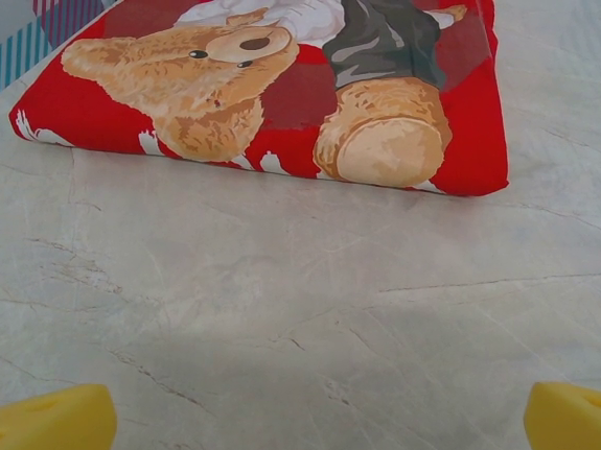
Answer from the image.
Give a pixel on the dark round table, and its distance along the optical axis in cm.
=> dark round table not visible
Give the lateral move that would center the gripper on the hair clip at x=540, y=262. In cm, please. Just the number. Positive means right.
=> can't see any hair clip
